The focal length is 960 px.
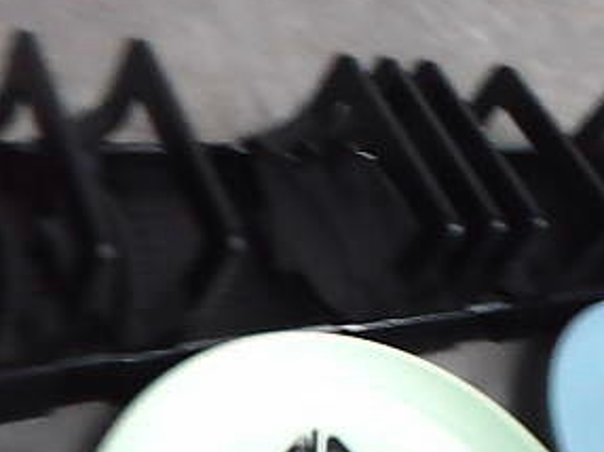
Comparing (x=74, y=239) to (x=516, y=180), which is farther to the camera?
(x=516, y=180)

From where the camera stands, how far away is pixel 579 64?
67.6 centimetres

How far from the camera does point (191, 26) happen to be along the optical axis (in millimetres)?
519

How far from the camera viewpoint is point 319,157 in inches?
17.26

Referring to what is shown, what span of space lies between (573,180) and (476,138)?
0.052 m

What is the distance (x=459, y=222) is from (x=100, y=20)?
230 millimetres

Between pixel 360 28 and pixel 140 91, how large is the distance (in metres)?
0.263

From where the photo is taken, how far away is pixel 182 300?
333 millimetres

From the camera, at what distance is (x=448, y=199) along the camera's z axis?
396mm

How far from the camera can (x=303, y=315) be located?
1.295 ft

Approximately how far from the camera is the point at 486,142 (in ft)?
1.358

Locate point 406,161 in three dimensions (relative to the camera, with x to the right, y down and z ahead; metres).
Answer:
(0.042, -0.026, 0.386)

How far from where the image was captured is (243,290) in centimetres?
40.2

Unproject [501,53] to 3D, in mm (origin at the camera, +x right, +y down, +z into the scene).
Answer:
(132, -114, 641)

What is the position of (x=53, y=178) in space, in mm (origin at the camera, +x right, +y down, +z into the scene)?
(-81, -15, 315)

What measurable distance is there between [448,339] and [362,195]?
2.96 inches

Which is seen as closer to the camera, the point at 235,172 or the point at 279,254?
the point at 279,254

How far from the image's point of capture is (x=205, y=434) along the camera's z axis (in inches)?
13.51

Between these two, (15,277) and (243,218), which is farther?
(243,218)

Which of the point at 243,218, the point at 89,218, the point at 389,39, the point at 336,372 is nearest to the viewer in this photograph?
the point at 89,218

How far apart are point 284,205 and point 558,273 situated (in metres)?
0.130

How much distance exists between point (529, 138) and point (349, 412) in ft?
0.545

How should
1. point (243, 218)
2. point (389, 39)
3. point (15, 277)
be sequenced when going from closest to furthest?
point (15, 277), point (243, 218), point (389, 39)
